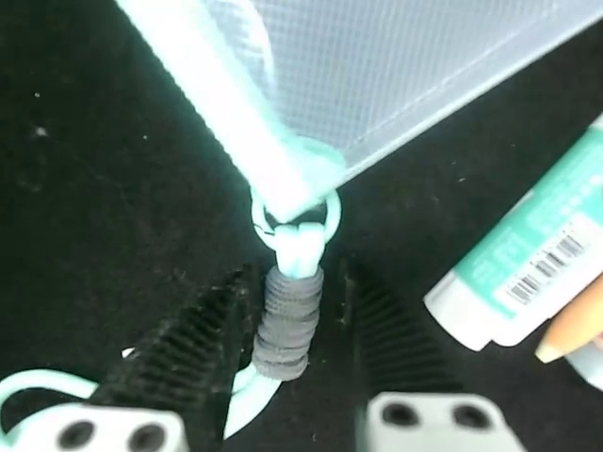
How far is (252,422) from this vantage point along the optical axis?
15.7 cm

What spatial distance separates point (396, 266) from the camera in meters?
0.135

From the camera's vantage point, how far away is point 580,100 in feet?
0.379

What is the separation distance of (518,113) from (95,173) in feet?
0.400

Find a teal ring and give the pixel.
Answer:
[294, 215]

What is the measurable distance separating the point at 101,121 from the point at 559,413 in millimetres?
179

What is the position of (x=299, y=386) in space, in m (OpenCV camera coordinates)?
(-0.004, 0.057, 0.151)

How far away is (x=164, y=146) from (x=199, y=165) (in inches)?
0.43

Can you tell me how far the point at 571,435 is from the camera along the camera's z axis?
0.155 m

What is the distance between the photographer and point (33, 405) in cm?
15.6

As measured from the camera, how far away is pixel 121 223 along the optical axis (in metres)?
0.132

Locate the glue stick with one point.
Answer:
(528, 273)

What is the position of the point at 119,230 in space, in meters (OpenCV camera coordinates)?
(-0.059, 0.001, 0.132)

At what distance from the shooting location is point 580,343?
4.93 inches

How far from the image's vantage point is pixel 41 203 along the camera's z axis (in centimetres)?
13.0

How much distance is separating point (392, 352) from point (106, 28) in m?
0.109
